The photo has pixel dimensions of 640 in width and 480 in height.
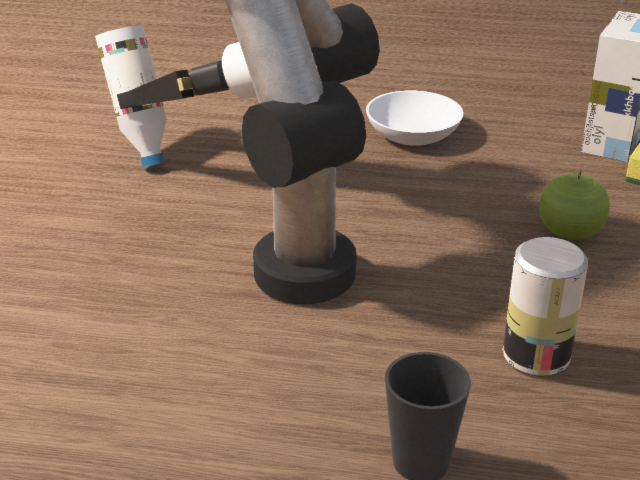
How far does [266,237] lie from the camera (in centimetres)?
109.0

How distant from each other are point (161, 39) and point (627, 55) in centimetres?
79.5

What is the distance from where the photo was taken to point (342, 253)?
1063 millimetres

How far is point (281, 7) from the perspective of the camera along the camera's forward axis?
3.110ft

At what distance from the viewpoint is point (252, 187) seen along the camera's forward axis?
1.253 m

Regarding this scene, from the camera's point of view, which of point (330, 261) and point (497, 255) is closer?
point (330, 261)

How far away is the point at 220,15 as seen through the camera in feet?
5.816

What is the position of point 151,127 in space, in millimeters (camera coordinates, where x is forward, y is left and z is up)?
(1255, 215, 143)

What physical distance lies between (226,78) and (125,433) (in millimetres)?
470

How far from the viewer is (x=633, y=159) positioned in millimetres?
1246

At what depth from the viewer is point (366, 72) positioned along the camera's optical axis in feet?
3.803

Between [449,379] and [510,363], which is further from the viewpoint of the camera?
[510,363]

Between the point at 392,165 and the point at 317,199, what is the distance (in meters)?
0.322

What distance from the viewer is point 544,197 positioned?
3.717ft

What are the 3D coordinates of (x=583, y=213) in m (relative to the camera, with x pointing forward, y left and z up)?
(1.105, -0.295, 0.030)

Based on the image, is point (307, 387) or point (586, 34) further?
point (586, 34)

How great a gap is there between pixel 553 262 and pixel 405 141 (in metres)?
0.462
